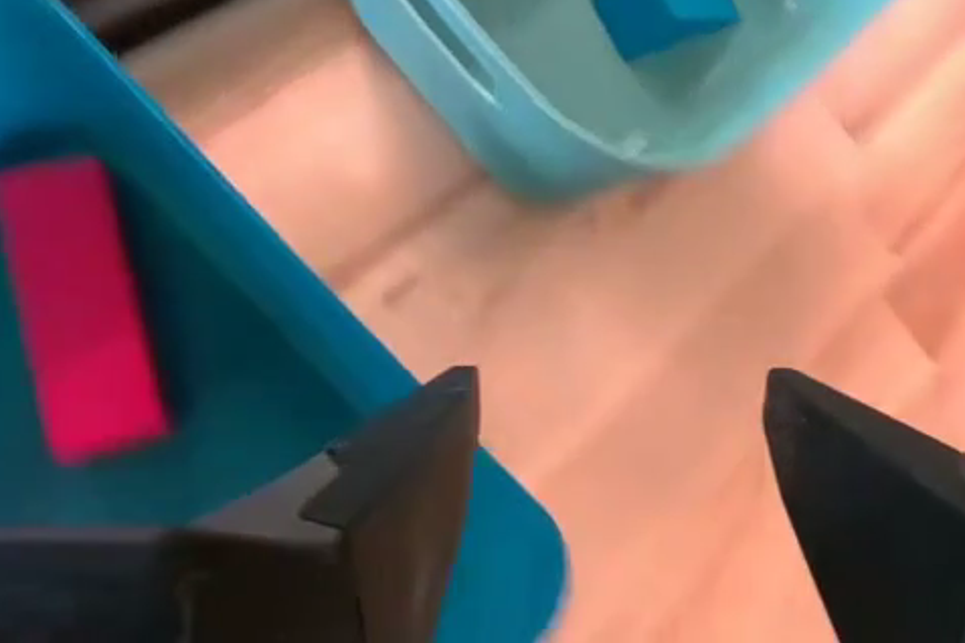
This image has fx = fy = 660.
If a detector's box for the red block located at (55, 211) landed squarely on the small blue block located at (662, 1), is the box displaced to the left or right of where it belongs? Return JSON.
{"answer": "right"}

If you had to nudge the red block located at (55, 211) out of the gripper's reach, which direction, left or right, in the camera frame would you nudge it? Return JSON.
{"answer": "left"}

Suppose a camera move to centre the small blue block located at (662, 1) is too small. Which side of centre will the small blue block located at (662, 1) still be on, right or left? Return JSON.
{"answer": "right"}

If the camera had to face away from the blue bin located at (276, 371), which way would it rotate, right or left? Return JSON.
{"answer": "right"}

